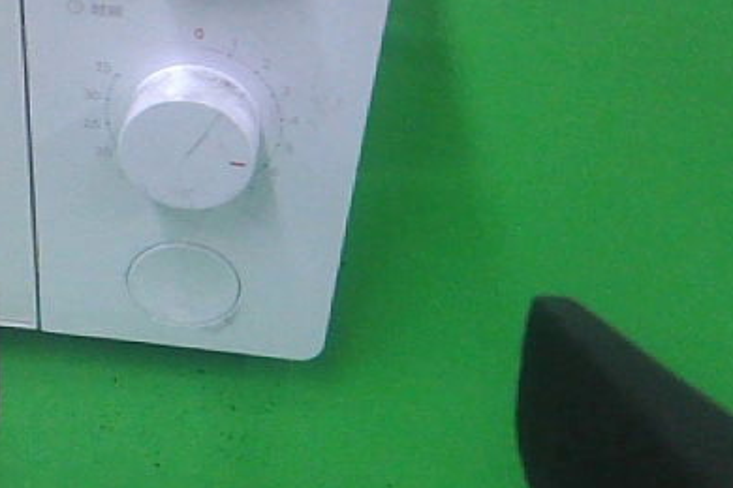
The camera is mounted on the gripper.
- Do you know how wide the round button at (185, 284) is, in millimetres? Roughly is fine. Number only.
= 35
